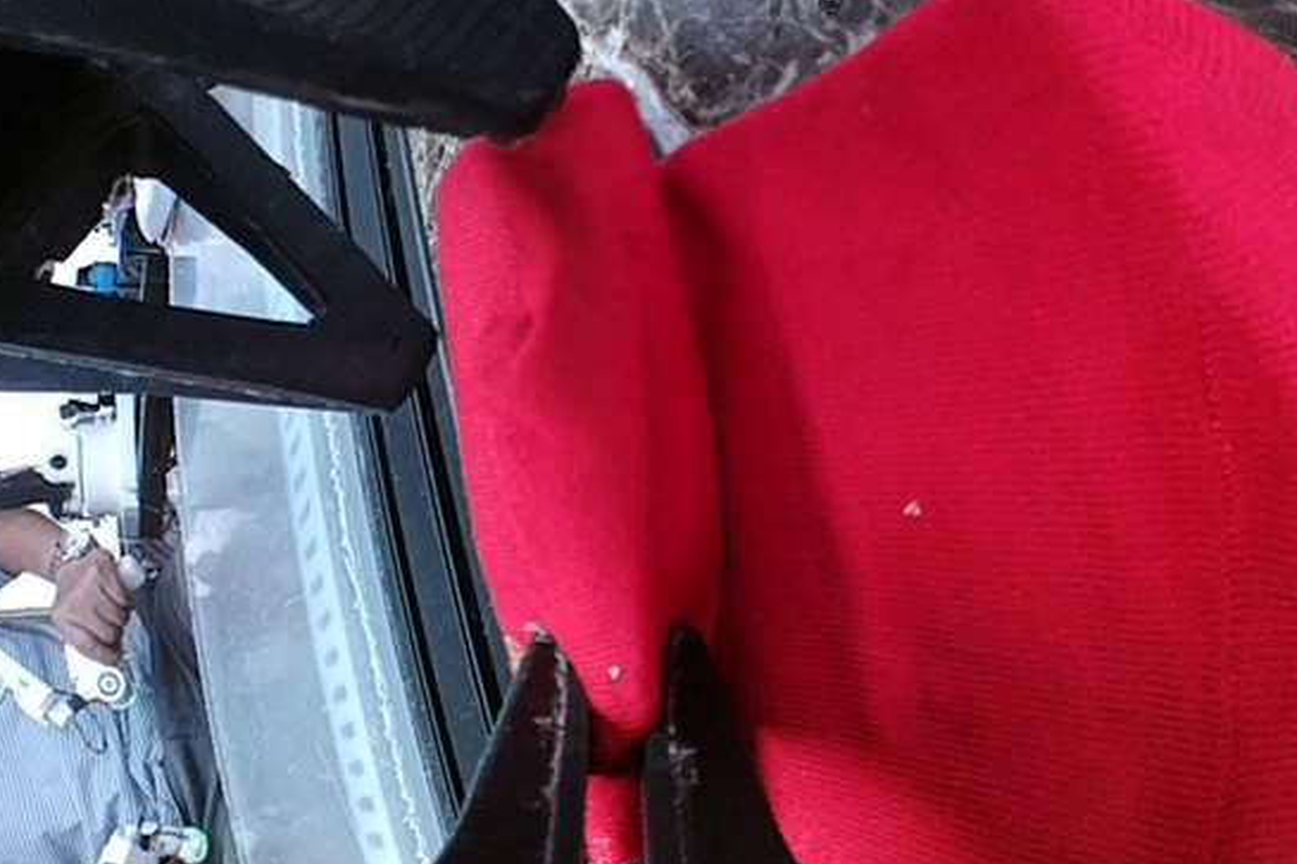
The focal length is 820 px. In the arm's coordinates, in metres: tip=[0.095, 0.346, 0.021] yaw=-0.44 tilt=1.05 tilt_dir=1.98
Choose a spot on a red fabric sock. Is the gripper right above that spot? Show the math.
Red fabric sock: pixel (960, 389)
Going straight down, the gripper lands at: (710, 646)
Error right in the image ~ 0.031 m
Error up in the image ~ 0.029 m
Image right, in the arm's axes = (cos(yaw), sin(yaw)) = (cos(-0.44), sin(-0.44)) = (0.905, -0.426)
Image up, in the arm's axes = (-sin(yaw), cos(yaw)) = (0.426, 0.905)
Move = error right * image right + error up * image up = 0.031 * (0.905, -0.426) + 0.029 * (0.426, 0.905) = (0.040, 0.013) m
New position = tip + move = (0.095, 0.346) + (0.040, 0.013) = (0.135, 0.359) m
Distance to move = sqrt(0.040**2 + 0.013**2) = 0.042 m
Lined up (within 0.02 m)? 0.042 >= 0.02, so no
